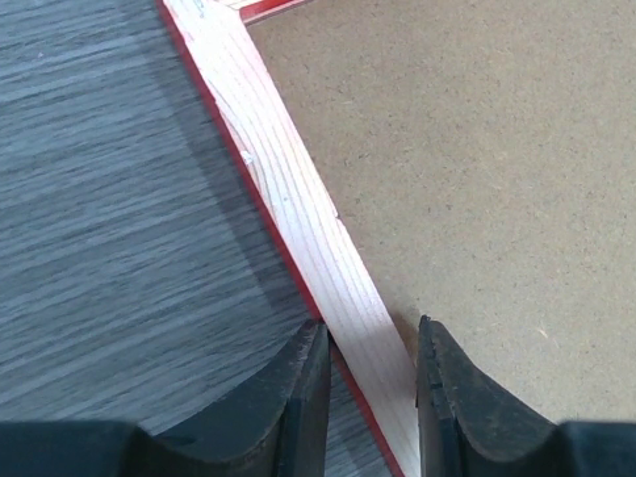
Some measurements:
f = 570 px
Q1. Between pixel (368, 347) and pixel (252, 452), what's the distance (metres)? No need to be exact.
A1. Going straight from pixel (368, 347) to pixel (252, 452) covers 0.09 metres.

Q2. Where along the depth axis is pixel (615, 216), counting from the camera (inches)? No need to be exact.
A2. The camera is separated from pixel (615, 216) by 7 inches.

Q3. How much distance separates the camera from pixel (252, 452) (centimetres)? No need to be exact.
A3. The camera is separated from pixel (252, 452) by 6 centimetres.

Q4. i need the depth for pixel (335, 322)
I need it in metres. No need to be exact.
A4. The z-distance from the camera to pixel (335, 322) is 0.15 metres.

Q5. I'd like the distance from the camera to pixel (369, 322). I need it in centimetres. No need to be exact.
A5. The range from the camera to pixel (369, 322) is 15 centimetres.

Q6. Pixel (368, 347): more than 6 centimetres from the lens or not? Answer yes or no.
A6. Yes.

